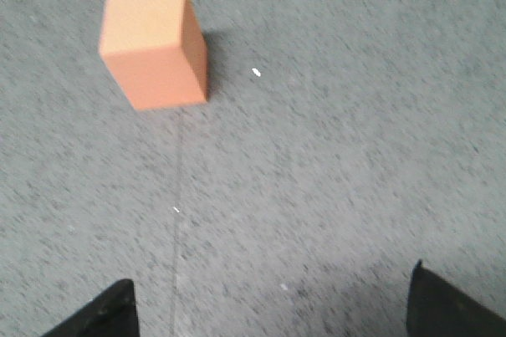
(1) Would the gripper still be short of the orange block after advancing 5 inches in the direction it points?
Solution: yes
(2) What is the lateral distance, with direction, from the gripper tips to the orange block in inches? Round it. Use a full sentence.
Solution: The lateral move that lines the hand up with the orange block is 3 inches to the left.
